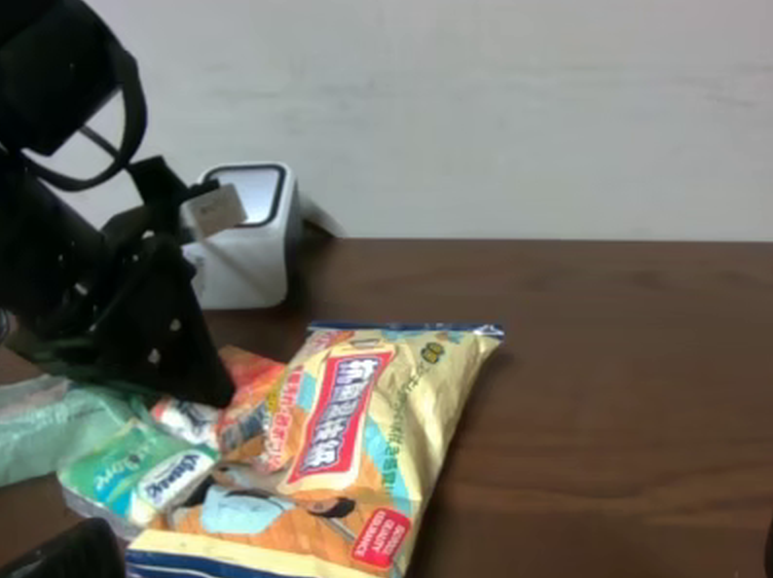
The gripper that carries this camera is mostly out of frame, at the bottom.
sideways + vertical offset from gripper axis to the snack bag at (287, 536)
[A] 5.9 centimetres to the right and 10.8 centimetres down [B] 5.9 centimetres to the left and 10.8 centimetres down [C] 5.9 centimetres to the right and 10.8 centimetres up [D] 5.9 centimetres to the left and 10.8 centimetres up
B
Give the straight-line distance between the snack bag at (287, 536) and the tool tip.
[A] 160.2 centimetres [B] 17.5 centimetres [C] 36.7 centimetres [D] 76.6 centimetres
B
